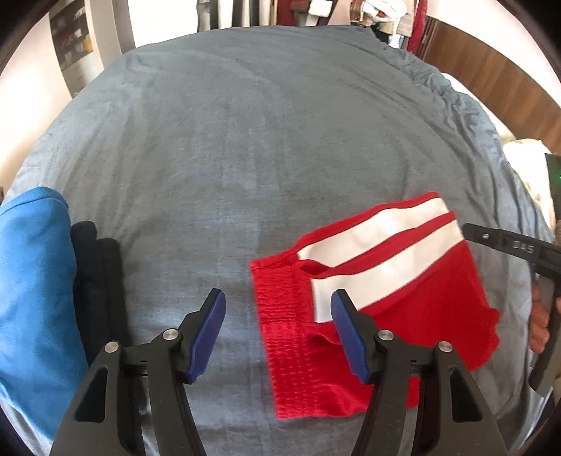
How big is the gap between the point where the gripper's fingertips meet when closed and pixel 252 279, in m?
0.051

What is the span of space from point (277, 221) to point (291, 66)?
1.436 ft

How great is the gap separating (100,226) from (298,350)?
241mm

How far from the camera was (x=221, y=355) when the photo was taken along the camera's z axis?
0.147 m

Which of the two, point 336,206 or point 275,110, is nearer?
point 336,206

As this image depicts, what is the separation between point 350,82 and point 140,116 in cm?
43.9

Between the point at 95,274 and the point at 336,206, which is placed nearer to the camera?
the point at 95,274

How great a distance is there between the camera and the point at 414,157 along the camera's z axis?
0.272 meters

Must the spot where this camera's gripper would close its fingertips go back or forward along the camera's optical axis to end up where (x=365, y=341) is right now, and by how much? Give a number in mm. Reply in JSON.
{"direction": "back", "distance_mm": 60}

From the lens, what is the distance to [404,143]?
11.24 inches

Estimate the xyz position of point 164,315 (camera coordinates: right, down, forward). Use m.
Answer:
(-0.096, 0.065, 0.157)

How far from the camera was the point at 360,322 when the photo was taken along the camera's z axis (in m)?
0.083

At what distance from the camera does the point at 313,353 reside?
0.436ft

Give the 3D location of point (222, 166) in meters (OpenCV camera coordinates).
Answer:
(-0.062, -0.081, 0.227)

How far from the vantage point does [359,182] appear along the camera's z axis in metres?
0.234

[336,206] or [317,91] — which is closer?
[336,206]

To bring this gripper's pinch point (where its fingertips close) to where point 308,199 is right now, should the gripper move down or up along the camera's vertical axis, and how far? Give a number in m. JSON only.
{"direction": "up", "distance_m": 0.075}

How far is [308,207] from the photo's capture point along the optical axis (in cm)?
21.2

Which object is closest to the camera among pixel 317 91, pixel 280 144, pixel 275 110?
pixel 280 144

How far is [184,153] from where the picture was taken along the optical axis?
0.768ft

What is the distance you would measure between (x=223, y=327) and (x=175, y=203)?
0.131 m

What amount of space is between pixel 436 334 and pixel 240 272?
0.196 meters

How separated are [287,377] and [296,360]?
1.4cm

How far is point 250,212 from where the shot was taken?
8.02 inches

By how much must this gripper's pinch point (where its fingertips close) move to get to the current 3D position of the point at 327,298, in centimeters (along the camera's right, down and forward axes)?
(3.5, 0.7, 1.4)

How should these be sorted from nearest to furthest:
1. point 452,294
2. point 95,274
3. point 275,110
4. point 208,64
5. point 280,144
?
point 95,274
point 452,294
point 280,144
point 275,110
point 208,64

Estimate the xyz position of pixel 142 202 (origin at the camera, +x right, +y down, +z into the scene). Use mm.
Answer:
(-148, -39, 201)
